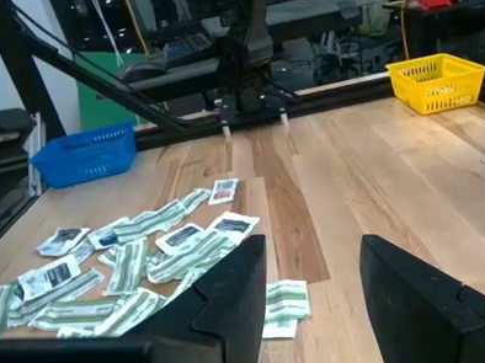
left or right for the green-striped bandage packet @ [83, 283]
Answer: left
For alignment with the green-and-white strip packet @ [80, 315], what lateral step should the arm take?
Answer: 0.186 meters left
How far forward of the tool tip is the green-striped bandage packet @ [83, 283], along the tool axis?
Answer: about 0.236 meters
vertical offset, wrist-cam image, gripper line to the green-striped bandage packet @ [83, 283]
Answer: 0.176 meters down
What is the forward (approach-axis) distance from the jaw tips to the green-and-white strip packet @ [80, 315]?
Answer: about 0.189 meters
In the image seen by the wrist camera, must the arm shift upward or downward to aim at the green-and-white strip packet @ [80, 315]?
Answer: down
